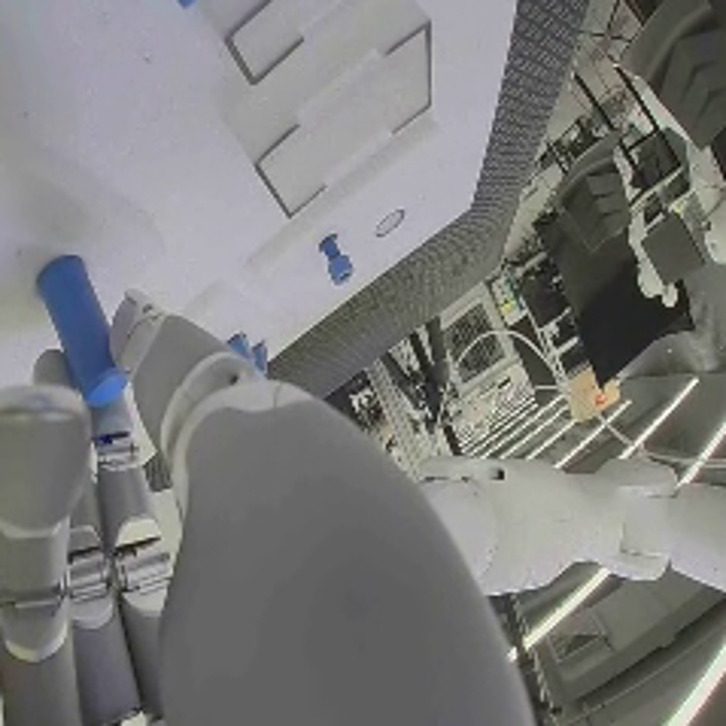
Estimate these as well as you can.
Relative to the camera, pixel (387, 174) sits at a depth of 218 mm.
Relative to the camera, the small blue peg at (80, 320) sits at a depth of 100 mm.
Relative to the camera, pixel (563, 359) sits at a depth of 3155 mm.
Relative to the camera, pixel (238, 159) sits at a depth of 144 mm.
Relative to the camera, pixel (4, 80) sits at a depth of 64 mm.
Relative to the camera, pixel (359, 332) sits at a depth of 486 mm.
